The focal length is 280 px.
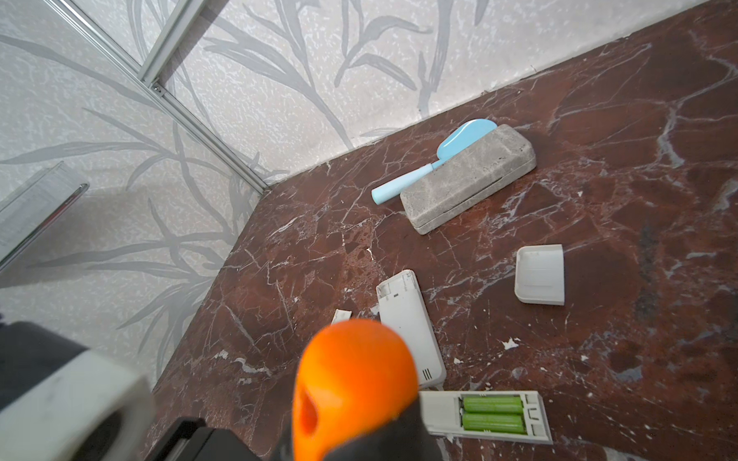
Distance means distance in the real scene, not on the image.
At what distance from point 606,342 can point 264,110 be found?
0.753 meters

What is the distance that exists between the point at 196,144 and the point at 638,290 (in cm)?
96.1

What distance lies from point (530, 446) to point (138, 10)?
92.8 cm

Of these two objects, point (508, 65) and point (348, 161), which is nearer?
point (508, 65)

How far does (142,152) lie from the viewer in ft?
2.261

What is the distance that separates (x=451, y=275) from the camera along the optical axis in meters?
0.334

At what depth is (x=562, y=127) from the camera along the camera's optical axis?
0.366 metres

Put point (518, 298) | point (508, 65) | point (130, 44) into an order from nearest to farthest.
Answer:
1. point (518, 298)
2. point (508, 65)
3. point (130, 44)

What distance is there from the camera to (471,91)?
53.8cm

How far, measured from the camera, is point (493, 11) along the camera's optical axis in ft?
1.461

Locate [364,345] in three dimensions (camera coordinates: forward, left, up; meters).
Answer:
(0.062, 0.001, -0.024)

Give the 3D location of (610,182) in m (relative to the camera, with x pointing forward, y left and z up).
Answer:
(0.296, -0.240, 0.045)

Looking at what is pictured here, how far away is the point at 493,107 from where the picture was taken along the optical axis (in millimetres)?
463

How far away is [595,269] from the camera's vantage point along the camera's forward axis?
0.848ft

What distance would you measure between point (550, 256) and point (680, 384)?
11.5 centimetres

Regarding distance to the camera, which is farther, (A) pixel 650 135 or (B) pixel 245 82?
(B) pixel 245 82

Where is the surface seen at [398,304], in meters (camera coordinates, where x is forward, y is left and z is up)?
(0.329, -0.034, -0.082)

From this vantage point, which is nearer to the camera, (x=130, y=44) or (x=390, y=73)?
(x=390, y=73)

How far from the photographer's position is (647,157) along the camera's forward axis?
29.0 centimetres

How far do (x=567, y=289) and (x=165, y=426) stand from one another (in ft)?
2.160

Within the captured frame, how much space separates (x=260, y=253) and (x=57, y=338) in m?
0.594

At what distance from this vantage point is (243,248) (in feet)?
2.365

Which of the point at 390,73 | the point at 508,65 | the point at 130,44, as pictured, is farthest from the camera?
the point at 130,44
